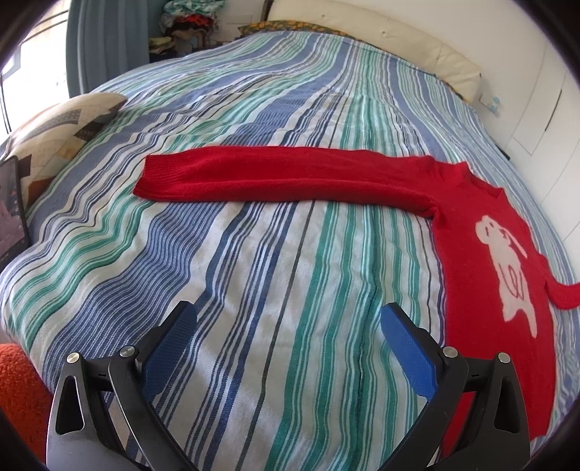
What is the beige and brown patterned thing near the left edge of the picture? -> It looks like a pillow or cushion with a beige and brown pattern.
Estimate the camera's range to the surface at 333,324. -> approx. 139 mm
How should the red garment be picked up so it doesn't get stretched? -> Grip it gently by a thick fold of the fabric and lift slowly, without tugging on one sleeve.
Report the point-to-point distance between the surface at 458,231 and the small red sweater located at 479,232. -> approx. 66 mm
Estimate depth: the small red sweater located at 479,232. -> approx. 241 mm
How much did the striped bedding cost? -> I can't tell the price of the bedding from a photo.
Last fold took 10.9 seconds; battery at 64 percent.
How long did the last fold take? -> 10.9 seconds
